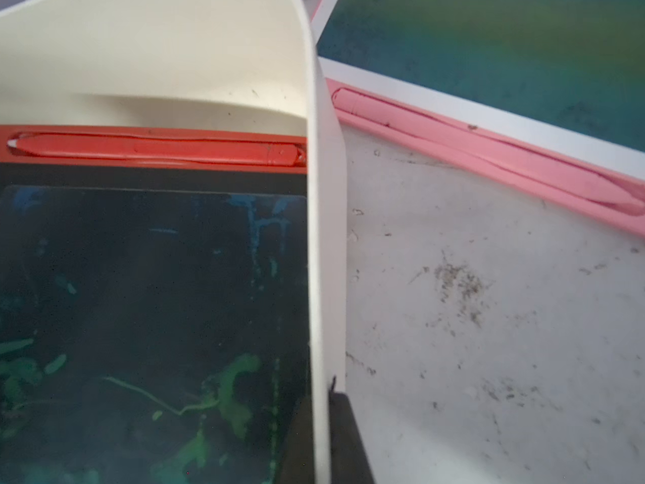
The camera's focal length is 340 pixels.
Question: What distance is there between the surface at <467, 302> and the surface at <333, 435>? Use a full sentence.
Answer: The surface at <467, 302> and the surface at <333, 435> are 76 millimetres apart.

Question: Depth reading at the surface at <333, 435>? Use a full sentence.
Answer: The surface at <333, 435> lies at roughly 80 millimetres from the camera.

Question: The surface at <177, 239> — depth? Use a full sentence.
Answer: From the lens, the surface at <177, 239> is about 131 millimetres away.

Question: Looking at this photo, what's the depth of the surface at <37, 278>? Use a full sentence.
Answer: Judging by eye, the surface at <37, 278> is 131 millimetres from the camera.

Question: Measure how far the surface at <592, 215> and the surface at <177, 239> are from each other. Use a full sentence.
Answer: A string stretched from the surface at <592, 215> to the surface at <177, 239> would measure 151 millimetres.

Question: please estimate depth for the surface at <592, 215>
Tell me briefly.
Answer: The scene depth at the surface at <592, 215> is 119 millimetres.

Question: Could you tell me how far apart the surface at <37, 278> and the surface at <219, 289> really are? Use a full sentence.
Answer: Taking depth into account, the surface at <37, 278> and the surface at <219, 289> are 73 millimetres apart.

Question: the surface at <384, 106> further from lens than the surface at <219, 289>
Return a boolean.
Answer: true

